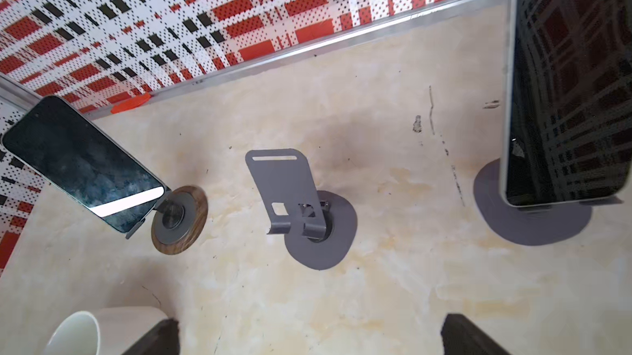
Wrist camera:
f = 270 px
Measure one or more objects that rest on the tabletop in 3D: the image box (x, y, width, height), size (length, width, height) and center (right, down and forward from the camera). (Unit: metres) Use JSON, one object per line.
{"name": "gray metal phone stand", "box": [246, 149, 111, 121], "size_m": [0.082, 0.072, 0.115], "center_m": [-0.014, 0.033, 0.258]}

